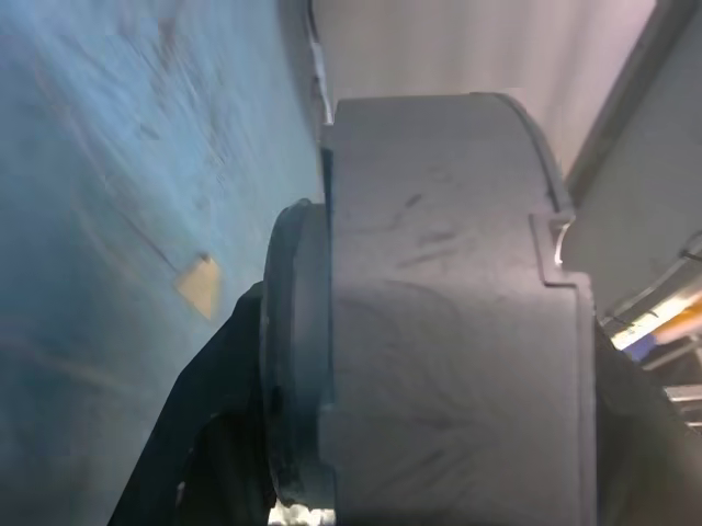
The distance between the lens and the point at (657, 302) is 0.483 m.
Of the point at (68, 322) and the point at (195, 34), the more remote from the camera is the point at (195, 34).
Between the point at (657, 302) and the point at (265, 319), the distance is 0.548 m.
Relative to the camera, the point at (265, 319) sits at a depth of 0.068 m.
Behind the point at (110, 249), at a greater camera distance, sits the point at (204, 320), by 0.051 m.
